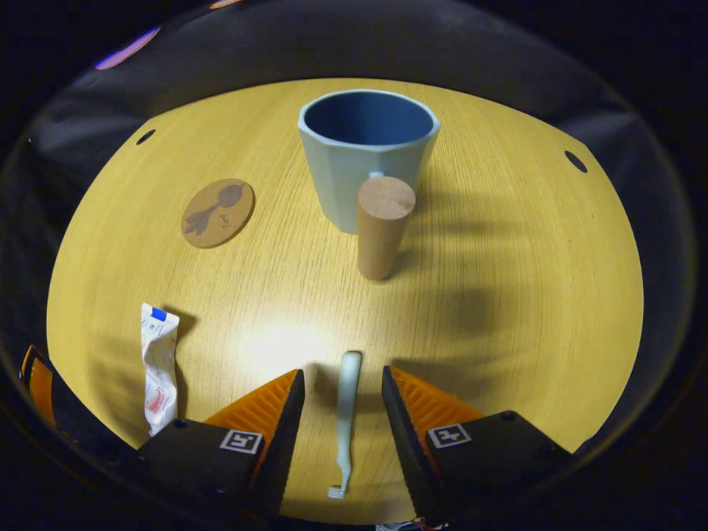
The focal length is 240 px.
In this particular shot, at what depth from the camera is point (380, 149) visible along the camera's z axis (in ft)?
0.311

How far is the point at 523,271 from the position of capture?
16.9 cm

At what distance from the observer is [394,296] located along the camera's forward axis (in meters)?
0.168

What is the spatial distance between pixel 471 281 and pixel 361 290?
0.282 feet

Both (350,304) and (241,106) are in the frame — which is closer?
(350,304)

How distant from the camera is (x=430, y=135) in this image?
3.75 inches

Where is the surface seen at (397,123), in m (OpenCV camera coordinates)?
(0.033, -0.113, 0.138)

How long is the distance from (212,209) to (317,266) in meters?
0.128

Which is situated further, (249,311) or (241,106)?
(241,106)

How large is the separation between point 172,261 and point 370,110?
227 millimetres

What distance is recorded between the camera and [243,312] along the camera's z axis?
16.7 centimetres

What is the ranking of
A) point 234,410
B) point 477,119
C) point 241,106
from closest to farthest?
point 234,410 < point 477,119 < point 241,106

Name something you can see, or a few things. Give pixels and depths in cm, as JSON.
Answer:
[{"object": "yellow wood-grain bench", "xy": [515, 295], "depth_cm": 16.3}, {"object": "round cork coaster", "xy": [218, 212], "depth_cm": 19.5}, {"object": "toothbrush", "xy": [346, 413], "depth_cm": 13.4}, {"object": "crumpled toothpaste tube", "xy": [158, 369], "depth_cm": 12.6}, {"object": "cup", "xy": [368, 155], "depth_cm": 9.9}]

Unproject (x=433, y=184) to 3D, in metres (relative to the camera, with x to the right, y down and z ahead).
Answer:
(0.074, -0.084, 0.200)

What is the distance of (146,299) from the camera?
6.63 inches

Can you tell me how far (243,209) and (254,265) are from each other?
0.205 ft

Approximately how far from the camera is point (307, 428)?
13.5 centimetres

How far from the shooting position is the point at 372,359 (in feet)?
0.502
